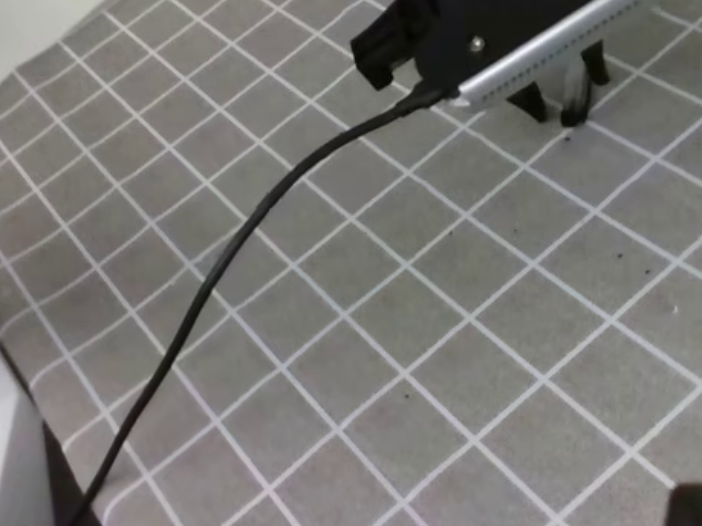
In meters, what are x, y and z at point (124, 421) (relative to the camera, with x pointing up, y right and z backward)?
(-0.065, -0.093, -0.381)

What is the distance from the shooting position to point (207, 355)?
0.390 metres

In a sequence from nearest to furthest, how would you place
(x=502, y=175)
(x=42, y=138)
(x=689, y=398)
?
1. (x=689, y=398)
2. (x=502, y=175)
3. (x=42, y=138)

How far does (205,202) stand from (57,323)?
3.47 inches

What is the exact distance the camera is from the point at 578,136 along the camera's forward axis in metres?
0.407

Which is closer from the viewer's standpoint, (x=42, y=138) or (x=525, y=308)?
(x=525, y=308)

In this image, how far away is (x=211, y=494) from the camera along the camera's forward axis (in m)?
0.350

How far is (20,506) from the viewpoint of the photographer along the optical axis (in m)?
0.369

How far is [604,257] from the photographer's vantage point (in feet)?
1.202

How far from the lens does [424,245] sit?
39.4 centimetres

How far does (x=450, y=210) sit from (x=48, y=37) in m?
0.311

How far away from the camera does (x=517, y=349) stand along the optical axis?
352 millimetres

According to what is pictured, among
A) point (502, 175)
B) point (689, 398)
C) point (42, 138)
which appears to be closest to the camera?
point (689, 398)

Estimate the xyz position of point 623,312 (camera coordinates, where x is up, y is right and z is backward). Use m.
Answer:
(-0.019, 0.102, -0.349)

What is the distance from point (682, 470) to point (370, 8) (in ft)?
0.968

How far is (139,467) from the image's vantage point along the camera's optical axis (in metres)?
0.365

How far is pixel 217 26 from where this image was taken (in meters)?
0.525

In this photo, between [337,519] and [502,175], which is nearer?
[337,519]

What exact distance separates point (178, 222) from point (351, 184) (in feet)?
0.279

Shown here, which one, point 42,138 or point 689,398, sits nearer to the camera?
point 689,398

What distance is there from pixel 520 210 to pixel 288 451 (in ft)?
0.458

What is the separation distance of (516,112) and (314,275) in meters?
0.119

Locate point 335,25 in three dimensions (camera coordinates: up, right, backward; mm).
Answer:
(125, -8, -498)
